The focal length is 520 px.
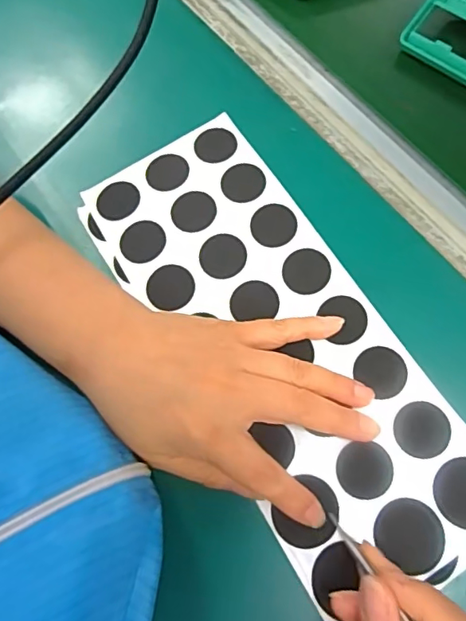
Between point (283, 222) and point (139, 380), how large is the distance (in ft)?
0.45

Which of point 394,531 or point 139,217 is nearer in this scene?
point 394,531

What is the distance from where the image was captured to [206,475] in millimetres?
272

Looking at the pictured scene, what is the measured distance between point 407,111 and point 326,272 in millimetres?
144

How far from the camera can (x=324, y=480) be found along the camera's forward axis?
27.8 centimetres

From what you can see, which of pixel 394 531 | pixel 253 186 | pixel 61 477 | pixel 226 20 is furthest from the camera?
pixel 226 20

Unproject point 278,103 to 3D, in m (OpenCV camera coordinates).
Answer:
(0.033, -0.150, 0.367)

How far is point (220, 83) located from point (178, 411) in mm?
250

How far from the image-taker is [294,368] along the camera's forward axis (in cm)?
27.6

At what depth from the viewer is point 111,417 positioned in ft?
0.89

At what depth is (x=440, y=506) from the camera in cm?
26.5

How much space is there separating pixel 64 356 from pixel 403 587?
190 millimetres

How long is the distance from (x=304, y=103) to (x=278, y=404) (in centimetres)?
22.4

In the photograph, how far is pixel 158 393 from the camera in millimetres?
257

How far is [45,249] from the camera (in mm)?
288

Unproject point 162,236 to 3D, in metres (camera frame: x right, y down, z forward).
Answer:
(-0.044, -0.048, 0.338)

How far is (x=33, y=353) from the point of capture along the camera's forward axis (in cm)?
28.5

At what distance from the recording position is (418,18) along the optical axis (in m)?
0.37

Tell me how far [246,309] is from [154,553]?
138 mm

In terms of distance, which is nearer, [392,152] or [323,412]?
[323,412]

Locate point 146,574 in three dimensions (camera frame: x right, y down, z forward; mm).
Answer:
(-41, 127, 263)

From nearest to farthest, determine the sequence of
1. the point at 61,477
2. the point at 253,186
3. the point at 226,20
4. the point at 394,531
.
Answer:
the point at 61,477 → the point at 394,531 → the point at 253,186 → the point at 226,20

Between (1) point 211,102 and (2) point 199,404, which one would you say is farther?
(1) point 211,102
